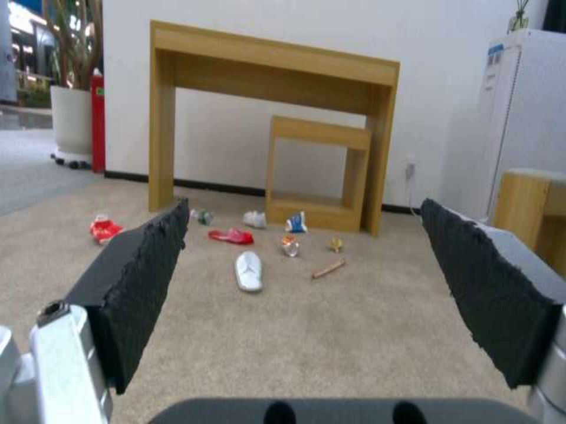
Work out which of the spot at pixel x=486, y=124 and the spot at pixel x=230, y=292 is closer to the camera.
the spot at pixel x=230, y=292
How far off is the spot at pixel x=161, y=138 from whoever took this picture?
5.4 feet
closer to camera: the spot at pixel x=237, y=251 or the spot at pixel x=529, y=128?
the spot at pixel x=237, y=251
